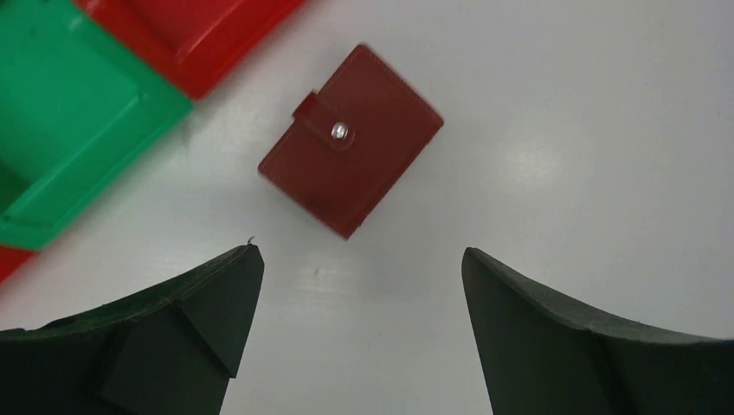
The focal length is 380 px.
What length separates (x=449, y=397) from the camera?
307 mm

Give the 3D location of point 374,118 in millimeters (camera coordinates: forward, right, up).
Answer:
(239, 1, 60)

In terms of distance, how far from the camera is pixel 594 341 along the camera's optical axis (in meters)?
0.060

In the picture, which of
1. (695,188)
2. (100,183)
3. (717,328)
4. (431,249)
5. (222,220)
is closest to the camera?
(100,183)

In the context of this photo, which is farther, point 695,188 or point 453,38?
point 695,188

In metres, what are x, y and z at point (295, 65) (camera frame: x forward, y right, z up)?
(0.243, -0.050, 0.096)

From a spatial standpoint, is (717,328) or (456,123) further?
(717,328)

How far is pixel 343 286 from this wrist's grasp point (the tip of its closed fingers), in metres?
0.132

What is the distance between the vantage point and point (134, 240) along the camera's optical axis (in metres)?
0.245

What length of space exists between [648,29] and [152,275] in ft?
1.314

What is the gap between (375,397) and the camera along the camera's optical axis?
295mm

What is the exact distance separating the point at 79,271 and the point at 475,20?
314mm

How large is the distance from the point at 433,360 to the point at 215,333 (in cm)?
22.9

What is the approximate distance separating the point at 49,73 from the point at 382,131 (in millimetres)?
199

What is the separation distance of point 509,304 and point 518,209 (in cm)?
20.9

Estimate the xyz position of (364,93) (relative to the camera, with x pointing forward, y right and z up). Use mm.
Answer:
(236, -5, 74)

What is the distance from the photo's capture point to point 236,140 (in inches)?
9.65

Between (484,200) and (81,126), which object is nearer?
(81,126)

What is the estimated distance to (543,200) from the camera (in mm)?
290

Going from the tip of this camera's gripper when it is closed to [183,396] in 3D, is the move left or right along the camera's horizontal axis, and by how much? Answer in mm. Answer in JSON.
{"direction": "left", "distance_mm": 41}

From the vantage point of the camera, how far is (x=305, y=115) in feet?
0.755

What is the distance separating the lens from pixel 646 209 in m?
0.308

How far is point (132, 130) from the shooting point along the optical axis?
19.7cm

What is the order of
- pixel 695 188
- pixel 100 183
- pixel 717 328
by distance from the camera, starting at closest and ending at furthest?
pixel 100 183 → pixel 695 188 → pixel 717 328

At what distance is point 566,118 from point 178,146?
275mm

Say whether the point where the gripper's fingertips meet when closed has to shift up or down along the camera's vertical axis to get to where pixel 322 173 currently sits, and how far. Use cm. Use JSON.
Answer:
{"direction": "up", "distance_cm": 4.1}

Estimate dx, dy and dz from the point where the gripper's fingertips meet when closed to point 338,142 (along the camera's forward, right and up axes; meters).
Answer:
(0.086, -0.016, 0.060)
